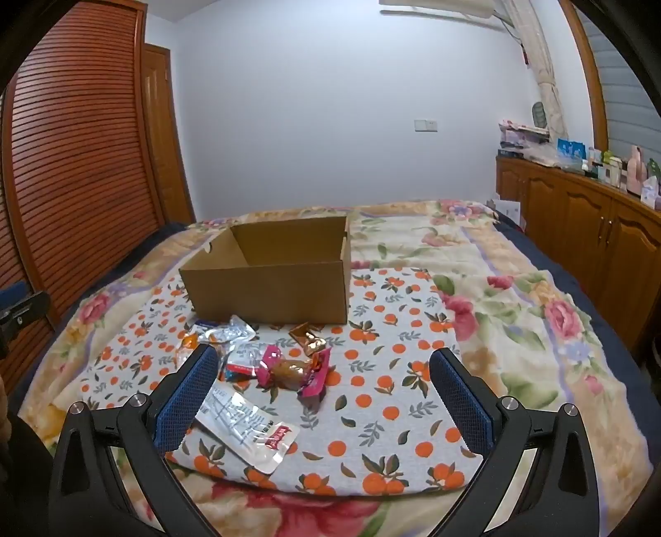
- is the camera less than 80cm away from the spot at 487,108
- no
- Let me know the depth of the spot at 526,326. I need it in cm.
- around 37.3cm
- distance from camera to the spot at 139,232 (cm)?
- around 87.8cm
